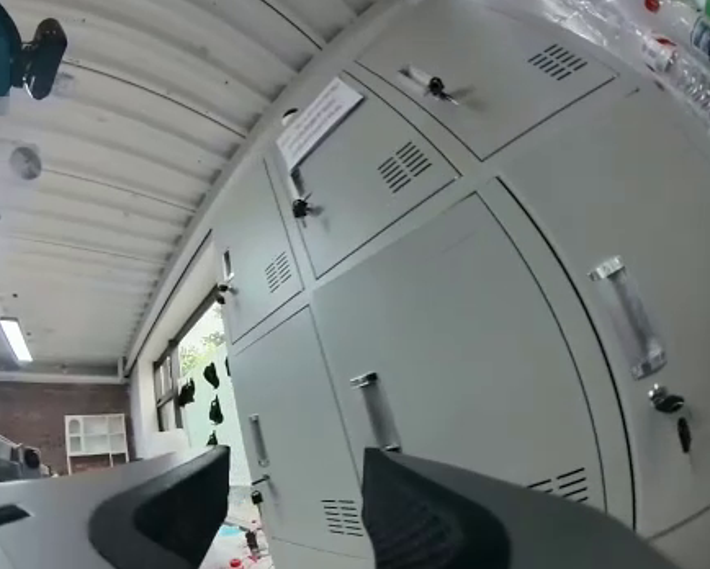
Distance between the lockers at x=476, y=340 and pixel x=161, y=236 please
Answer in millimetres.
Answer:
2380 millimeters
What is the distance between pixel x=238, y=213 and pixel x=427, y=288, measured point to point in millimetres?
Answer:
553 millimeters
please estimate depth for pixel x=161, y=236
Answer in millimetres.
Answer:
1744 millimeters
is the camera less than 200 millimeters away from the lockers at x=476, y=340
Reply YES or NO.
Answer:
NO
distance camera pixel x=264, y=358
Answer in millimetres.
Answer:
448 millimeters
